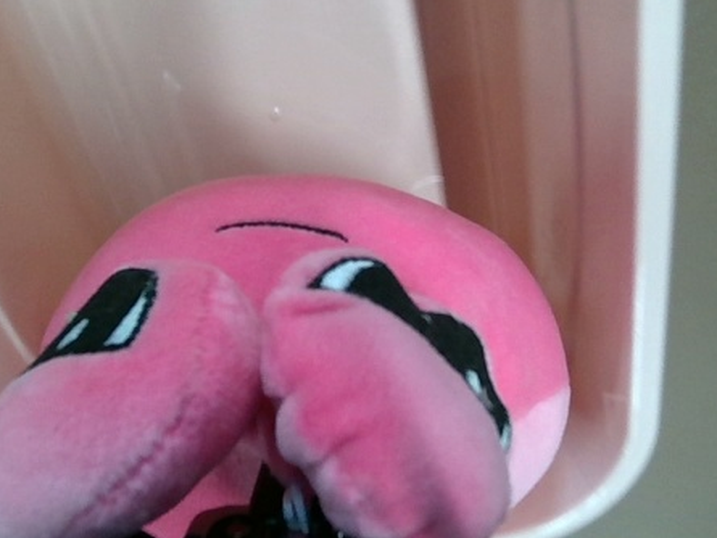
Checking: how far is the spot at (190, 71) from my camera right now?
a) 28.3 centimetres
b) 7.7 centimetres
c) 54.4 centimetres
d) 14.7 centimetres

a

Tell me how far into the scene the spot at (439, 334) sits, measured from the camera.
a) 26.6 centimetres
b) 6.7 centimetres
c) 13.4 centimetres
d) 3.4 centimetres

c

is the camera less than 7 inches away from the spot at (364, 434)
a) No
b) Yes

b

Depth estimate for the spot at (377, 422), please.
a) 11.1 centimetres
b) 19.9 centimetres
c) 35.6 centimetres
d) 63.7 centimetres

a

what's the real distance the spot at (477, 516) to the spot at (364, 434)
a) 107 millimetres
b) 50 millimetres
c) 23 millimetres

c

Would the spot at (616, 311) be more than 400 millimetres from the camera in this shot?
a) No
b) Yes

a

